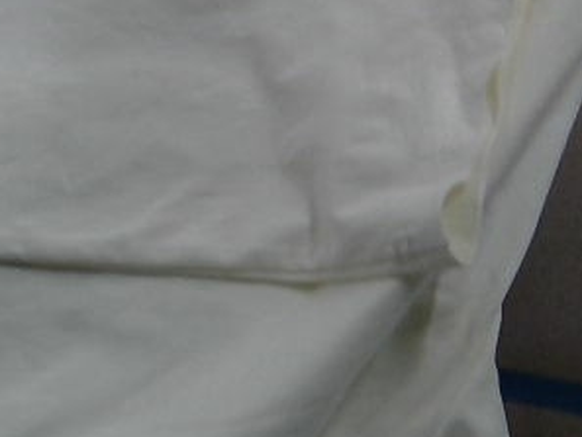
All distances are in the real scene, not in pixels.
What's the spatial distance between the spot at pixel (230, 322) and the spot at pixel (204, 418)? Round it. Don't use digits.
Three centimetres.
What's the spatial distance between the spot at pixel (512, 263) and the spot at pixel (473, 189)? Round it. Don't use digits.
Three centimetres.
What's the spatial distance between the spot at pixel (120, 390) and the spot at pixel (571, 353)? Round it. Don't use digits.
Fifteen centimetres.
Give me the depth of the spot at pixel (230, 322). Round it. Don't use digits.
Thirty-one centimetres.
